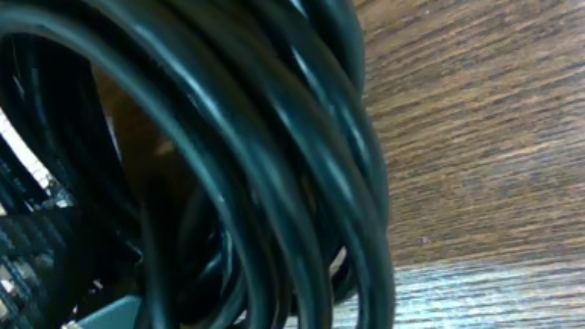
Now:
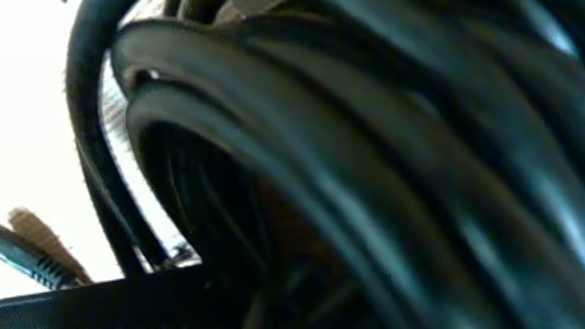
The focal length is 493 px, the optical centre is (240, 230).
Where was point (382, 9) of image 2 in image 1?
out of view
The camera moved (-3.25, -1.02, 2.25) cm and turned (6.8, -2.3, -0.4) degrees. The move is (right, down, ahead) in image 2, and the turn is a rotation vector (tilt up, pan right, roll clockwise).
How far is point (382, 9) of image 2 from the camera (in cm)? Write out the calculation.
Same point in image 1: out of view, so can't triangulate
Depth by eye ≈ 5.7 cm
